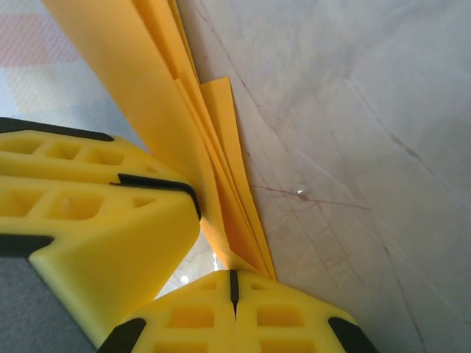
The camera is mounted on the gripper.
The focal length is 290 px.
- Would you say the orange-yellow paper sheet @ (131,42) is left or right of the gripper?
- Left for the orange-yellow paper sheet @ (131,42).
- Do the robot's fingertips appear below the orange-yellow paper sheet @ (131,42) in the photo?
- Yes.
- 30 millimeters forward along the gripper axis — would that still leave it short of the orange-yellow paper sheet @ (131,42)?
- No.
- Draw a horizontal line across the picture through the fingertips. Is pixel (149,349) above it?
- No.
